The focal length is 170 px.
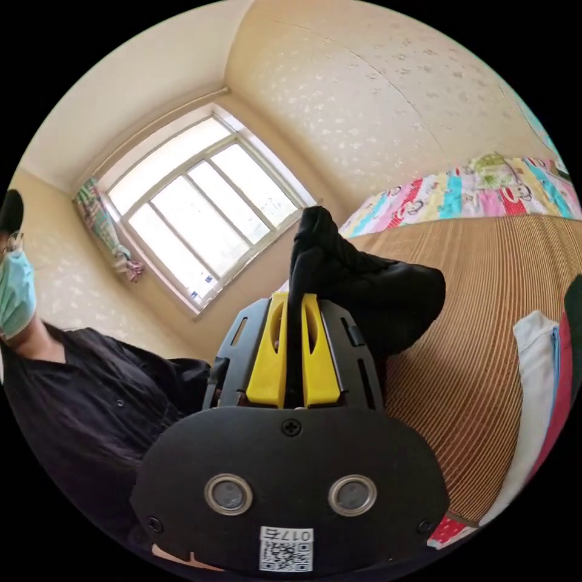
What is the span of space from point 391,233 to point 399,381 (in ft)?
2.314

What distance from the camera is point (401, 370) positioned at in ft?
1.016

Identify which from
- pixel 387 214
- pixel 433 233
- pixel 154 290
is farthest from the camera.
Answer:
pixel 154 290

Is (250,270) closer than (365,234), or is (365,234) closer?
(365,234)

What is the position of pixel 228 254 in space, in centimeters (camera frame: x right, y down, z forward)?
(-63.9, -43.1, 159.8)

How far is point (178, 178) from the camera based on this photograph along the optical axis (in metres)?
1.291

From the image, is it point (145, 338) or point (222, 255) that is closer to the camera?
point (145, 338)

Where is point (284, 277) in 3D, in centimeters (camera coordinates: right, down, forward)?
(-7.3, -19.7, 171.7)

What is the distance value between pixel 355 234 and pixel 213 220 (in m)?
1.352

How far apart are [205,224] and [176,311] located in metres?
0.893

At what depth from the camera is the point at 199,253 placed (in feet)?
4.869

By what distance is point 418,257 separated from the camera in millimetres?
492

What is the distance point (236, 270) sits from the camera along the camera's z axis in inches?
62.73

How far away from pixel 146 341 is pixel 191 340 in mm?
507

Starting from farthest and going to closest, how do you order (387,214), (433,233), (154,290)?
(154,290)
(387,214)
(433,233)

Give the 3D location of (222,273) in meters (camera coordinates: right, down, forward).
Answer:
(-0.693, -0.240, 1.590)

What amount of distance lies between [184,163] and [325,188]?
1631mm

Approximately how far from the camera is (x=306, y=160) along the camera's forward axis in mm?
1548

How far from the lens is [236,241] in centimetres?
161.6

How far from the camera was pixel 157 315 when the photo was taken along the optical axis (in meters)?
1.279

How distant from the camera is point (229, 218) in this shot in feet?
5.089

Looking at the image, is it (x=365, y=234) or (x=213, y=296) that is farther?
(x=213, y=296)

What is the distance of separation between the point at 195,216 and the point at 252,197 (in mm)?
642
